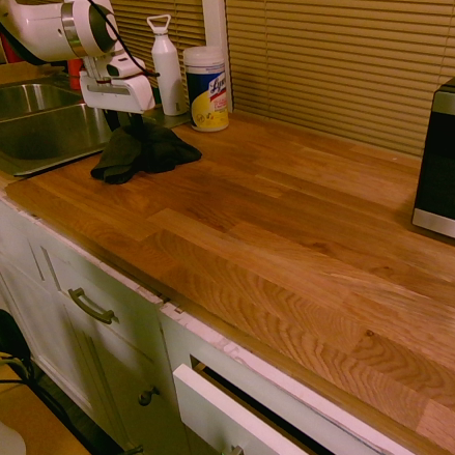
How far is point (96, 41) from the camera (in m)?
0.732
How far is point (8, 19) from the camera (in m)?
0.650
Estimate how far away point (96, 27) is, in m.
0.723
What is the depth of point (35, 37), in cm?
71.0
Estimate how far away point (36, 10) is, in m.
0.710
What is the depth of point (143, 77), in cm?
85.5
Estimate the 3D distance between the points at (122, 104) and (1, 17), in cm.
26.9
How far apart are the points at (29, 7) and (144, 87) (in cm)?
22.8
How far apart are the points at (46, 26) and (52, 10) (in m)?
0.030
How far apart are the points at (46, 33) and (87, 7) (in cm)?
8.4
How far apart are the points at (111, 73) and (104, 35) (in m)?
0.100
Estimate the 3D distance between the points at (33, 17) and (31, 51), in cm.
5.7
